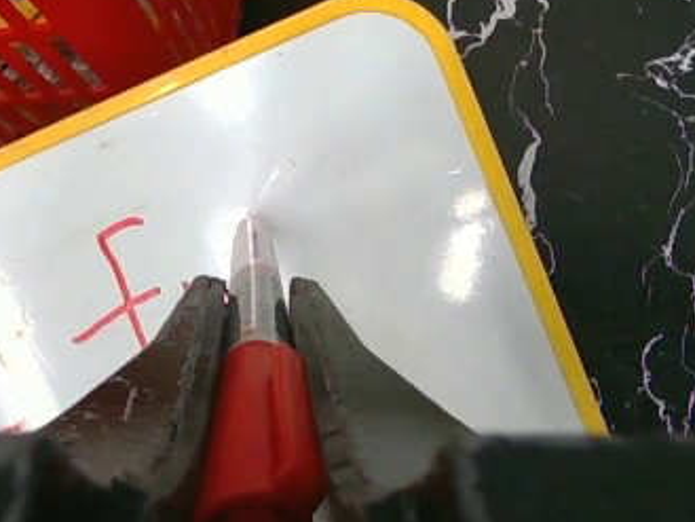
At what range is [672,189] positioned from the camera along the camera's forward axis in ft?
1.237

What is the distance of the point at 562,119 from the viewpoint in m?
0.397

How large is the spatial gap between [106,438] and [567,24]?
381mm

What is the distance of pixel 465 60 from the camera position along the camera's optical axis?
0.417 metres

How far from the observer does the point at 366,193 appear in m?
0.237

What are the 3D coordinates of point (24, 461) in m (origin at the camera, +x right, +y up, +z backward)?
(-0.015, -0.009, -0.038)

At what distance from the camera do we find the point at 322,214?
0.238m

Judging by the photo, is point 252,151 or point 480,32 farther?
point 480,32

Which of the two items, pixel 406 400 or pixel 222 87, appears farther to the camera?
pixel 222 87

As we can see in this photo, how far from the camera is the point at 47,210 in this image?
0.769ft

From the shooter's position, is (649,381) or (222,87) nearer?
(222,87)

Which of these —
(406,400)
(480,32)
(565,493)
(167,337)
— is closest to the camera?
(565,493)

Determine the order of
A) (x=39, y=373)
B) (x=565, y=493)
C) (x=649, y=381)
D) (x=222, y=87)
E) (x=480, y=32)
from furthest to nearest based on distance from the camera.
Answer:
1. (x=480, y=32)
2. (x=649, y=381)
3. (x=39, y=373)
4. (x=222, y=87)
5. (x=565, y=493)

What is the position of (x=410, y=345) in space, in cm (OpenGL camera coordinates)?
(1.8, -2.4, -24.9)

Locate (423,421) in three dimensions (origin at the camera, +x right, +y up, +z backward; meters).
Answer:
(0.008, -0.016, -0.088)

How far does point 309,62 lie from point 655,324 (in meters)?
0.212

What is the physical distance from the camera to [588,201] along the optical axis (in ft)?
1.255

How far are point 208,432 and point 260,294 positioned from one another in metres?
0.045

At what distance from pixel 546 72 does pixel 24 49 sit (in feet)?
0.803

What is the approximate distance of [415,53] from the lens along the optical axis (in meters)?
0.223

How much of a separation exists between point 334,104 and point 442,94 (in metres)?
0.030

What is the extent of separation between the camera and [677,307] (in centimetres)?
36.3

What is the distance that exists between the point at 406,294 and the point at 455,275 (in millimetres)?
15
